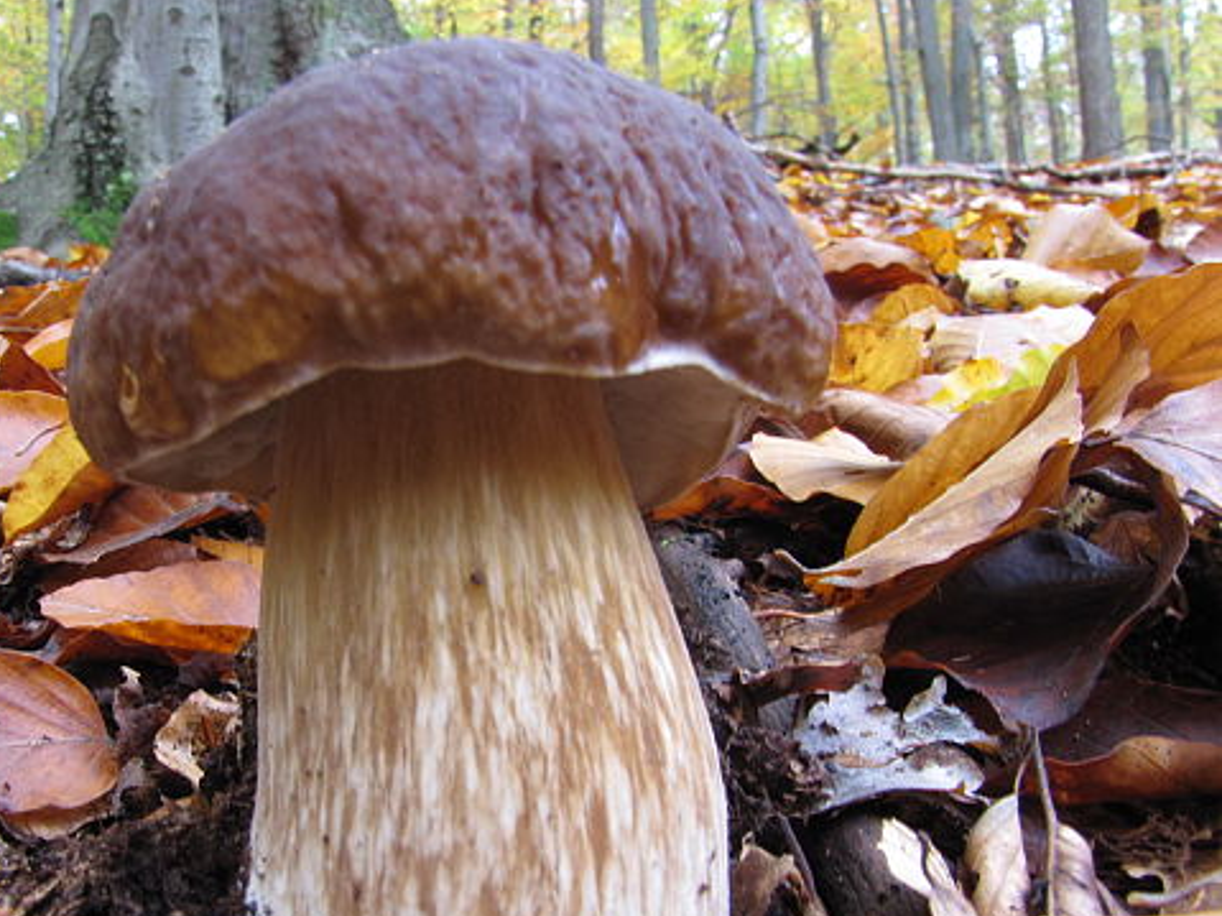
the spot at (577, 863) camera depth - 0.21 m.
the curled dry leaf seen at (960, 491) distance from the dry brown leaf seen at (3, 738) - 0.19 m.
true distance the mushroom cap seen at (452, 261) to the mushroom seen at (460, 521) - 0.05 m.
